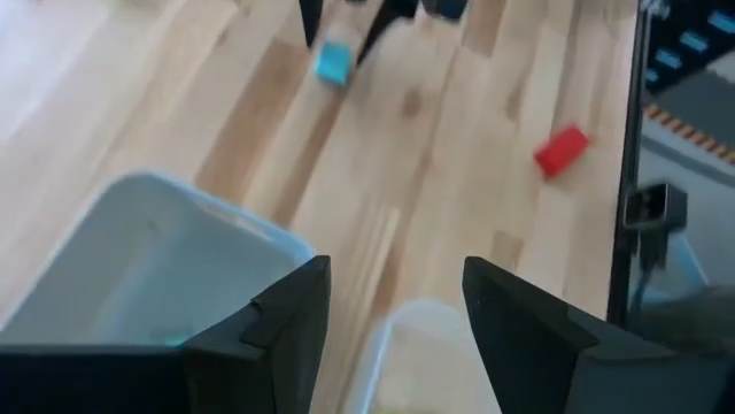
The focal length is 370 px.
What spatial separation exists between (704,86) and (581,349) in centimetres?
217.3

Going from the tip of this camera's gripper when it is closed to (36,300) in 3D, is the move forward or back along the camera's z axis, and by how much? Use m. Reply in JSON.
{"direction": "forward", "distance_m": 0.084}

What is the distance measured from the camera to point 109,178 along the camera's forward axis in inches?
11.15

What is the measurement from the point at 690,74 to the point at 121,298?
0.882 meters

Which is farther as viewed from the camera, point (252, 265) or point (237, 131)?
point (237, 131)

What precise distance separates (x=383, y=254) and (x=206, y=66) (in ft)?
0.750

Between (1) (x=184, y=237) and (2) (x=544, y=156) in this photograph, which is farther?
(2) (x=544, y=156)

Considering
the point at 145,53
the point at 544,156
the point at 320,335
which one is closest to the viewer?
the point at 320,335

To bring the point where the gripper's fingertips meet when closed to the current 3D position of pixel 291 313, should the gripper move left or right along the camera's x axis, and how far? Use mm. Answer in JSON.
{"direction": "left", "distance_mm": 25}

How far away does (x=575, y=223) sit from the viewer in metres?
0.373

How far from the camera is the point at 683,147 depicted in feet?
4.732

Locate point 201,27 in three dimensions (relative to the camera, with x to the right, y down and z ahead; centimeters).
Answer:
(-15.5, -16.8, 33.9)

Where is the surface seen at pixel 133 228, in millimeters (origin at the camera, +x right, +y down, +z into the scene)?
(-178, 13, 278)

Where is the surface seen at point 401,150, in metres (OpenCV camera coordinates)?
(0.029, -0.057, 0.351)

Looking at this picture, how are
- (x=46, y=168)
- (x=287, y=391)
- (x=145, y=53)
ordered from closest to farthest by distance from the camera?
1. (x=287, y=391)
2. (x=46, y=168)
3. (x=145, y=53)

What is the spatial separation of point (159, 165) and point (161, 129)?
32 millimetres

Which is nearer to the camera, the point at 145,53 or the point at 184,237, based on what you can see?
the point at 184,237

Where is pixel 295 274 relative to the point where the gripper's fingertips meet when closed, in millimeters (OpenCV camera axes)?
(-28, -3, -18)

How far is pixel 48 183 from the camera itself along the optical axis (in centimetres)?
27.5

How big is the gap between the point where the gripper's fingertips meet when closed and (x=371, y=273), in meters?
0.206

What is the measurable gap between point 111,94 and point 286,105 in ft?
0.462

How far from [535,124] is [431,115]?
0.393ft

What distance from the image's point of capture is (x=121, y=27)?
321 mm

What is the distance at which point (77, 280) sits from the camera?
0.229m

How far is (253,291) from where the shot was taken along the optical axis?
28.6cm

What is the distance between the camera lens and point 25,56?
0.296 metres

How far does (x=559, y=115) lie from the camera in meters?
0.408
